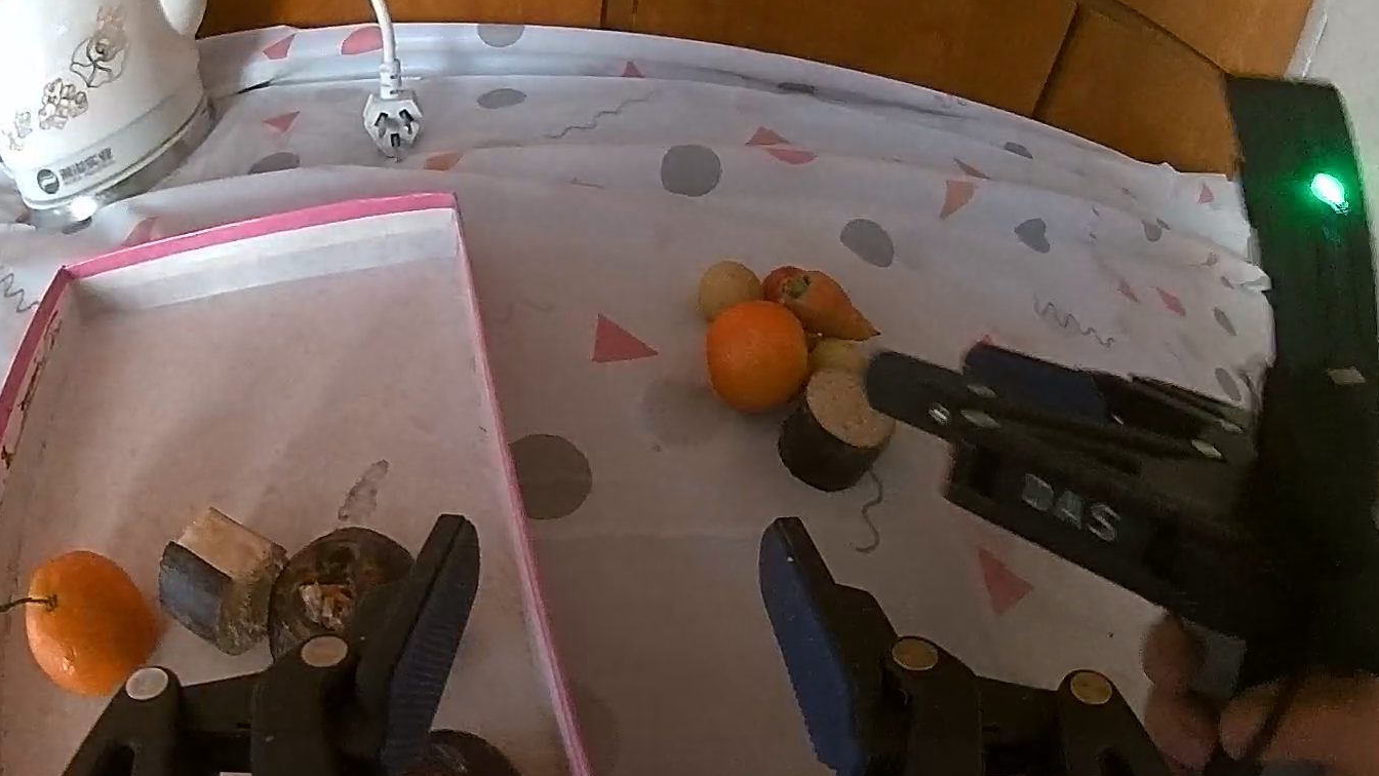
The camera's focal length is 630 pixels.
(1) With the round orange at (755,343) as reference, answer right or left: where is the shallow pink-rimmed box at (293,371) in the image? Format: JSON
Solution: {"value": "left"}
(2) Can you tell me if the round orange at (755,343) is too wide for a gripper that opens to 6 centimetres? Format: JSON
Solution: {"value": false}
